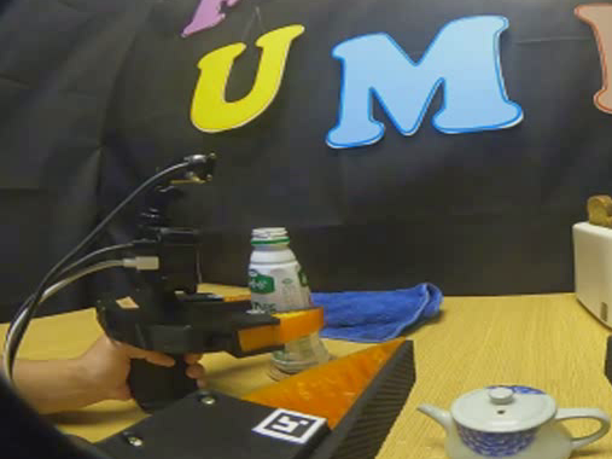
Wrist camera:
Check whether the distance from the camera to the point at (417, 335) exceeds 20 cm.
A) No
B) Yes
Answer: B)
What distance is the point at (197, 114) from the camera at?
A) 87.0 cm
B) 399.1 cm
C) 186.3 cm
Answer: A)
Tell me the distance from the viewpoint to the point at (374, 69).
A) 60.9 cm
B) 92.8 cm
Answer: A)
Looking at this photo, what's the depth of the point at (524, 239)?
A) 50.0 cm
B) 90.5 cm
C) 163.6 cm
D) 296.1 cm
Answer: A)
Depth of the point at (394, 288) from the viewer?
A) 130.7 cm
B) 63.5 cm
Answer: B)
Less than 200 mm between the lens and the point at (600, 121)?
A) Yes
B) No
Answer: B)
